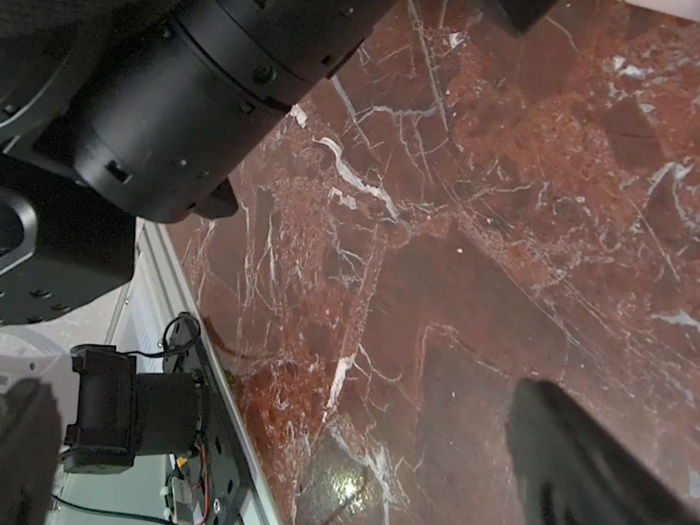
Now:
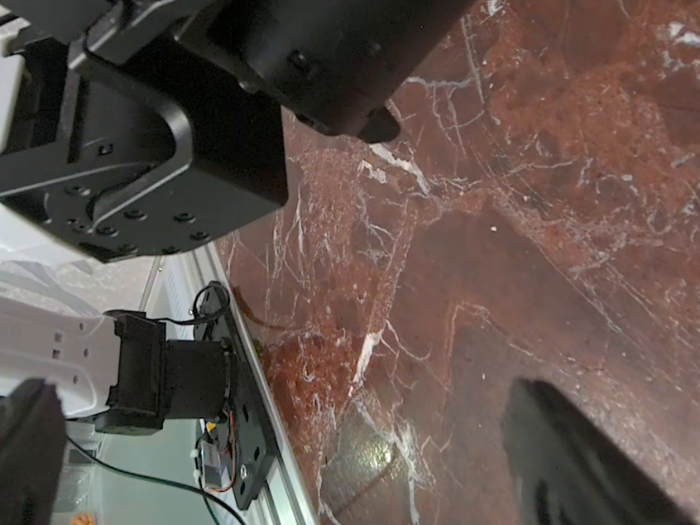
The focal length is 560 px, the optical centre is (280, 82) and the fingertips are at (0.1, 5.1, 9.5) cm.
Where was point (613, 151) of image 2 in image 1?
[567, 175]
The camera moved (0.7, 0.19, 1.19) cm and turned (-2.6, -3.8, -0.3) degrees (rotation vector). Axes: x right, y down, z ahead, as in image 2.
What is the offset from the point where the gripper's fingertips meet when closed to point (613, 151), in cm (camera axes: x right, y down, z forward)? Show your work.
Match in image 1: (567, 175)
Lens distortion: small
Without the rotation = (567, 175) rotated by (2.6, 3.8, 0.3) degrees = (613, 154)
Shift in y = 154 - 151 = 3 px, too small to triangulate
Depth by eye: about 25.7 cm
Right of the camera: about 15.3 cm
Down from the camera: about 3.0 cm
From the fingertips = (right, down, depth) - fingertips = (15.3, 3.0, 25.7) - (0.1, 5.1, 9.5) = (15.2, -2.1, 16.2) cm
Between the fingers? no
